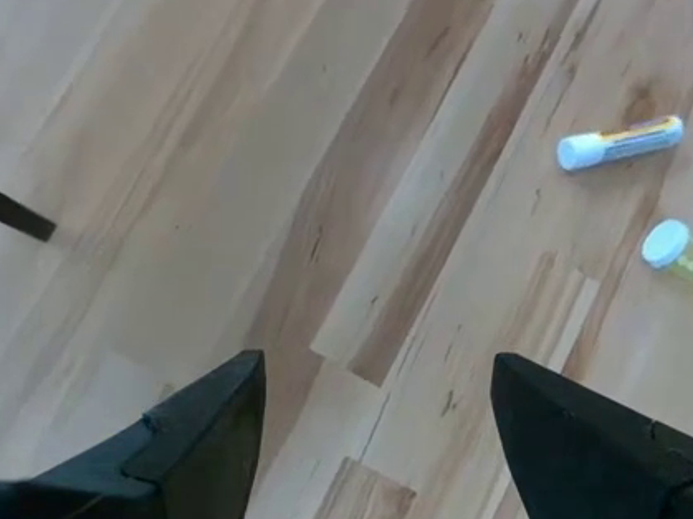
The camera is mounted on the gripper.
- Looking at the image, how far left or right of the fingertips is the pale yellow bottle at (677, 255)?
- 179 mm right
- Tool tip moves 440 mm along its heading. Still short of the pale yellow bottle at (677, 255) afterwards? Return a boolean.
- False
